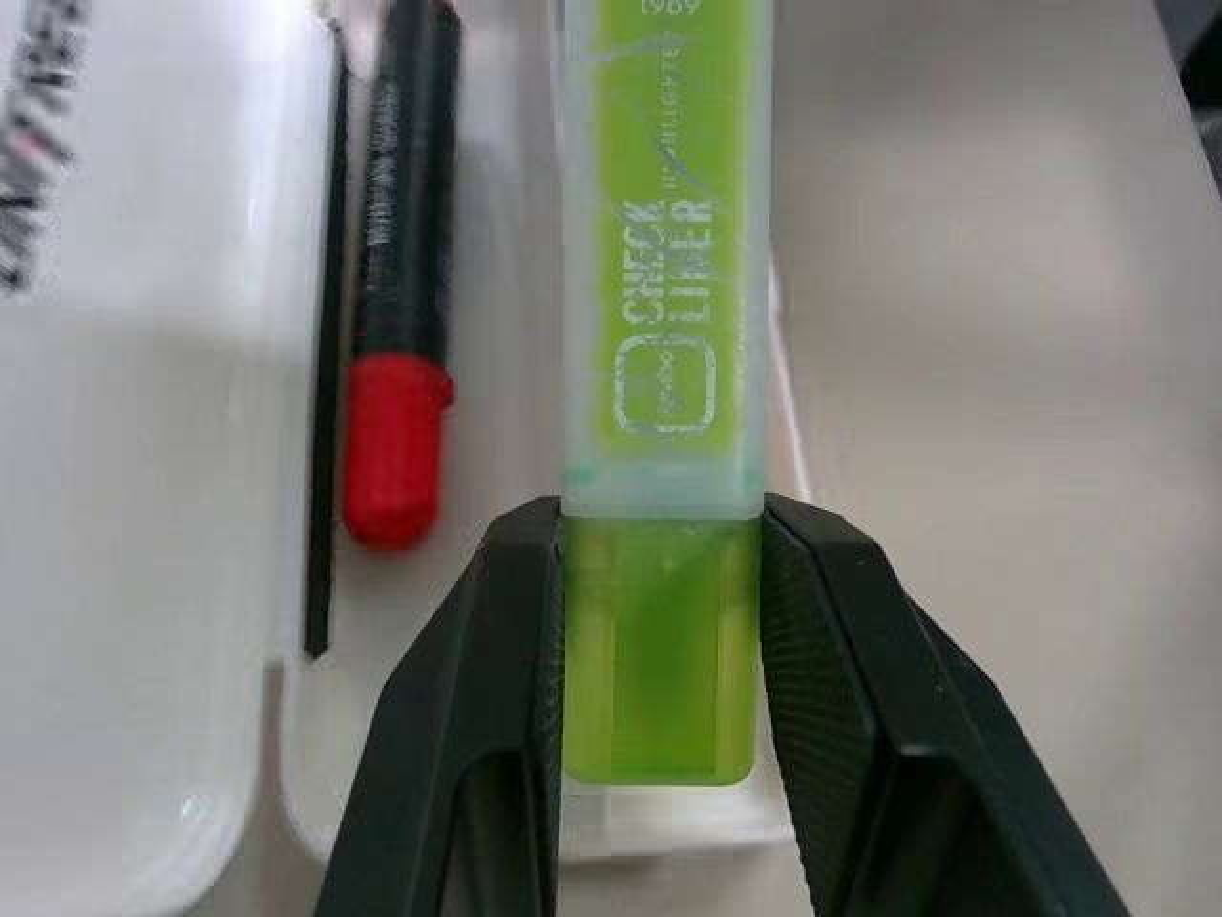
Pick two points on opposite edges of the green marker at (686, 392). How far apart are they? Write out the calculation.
Physical size ≈ 2.3 cm
Endpoints: (566, 392), (764, 392)
Apparent size = 764 − 566 = 198 px
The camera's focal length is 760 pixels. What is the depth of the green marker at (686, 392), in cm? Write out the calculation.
Distance from the camera = focal length × physical size / apparent size = 760 × 2.3 / 198 = 8.8 cm
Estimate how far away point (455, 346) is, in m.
0.148
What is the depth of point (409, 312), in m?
0.136
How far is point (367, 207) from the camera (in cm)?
14.3
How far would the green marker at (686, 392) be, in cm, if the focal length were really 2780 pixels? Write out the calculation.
Distance from the camera = focal length × physical size / apparent size = 2780 × 2.3 / 198 = 32.3 cm
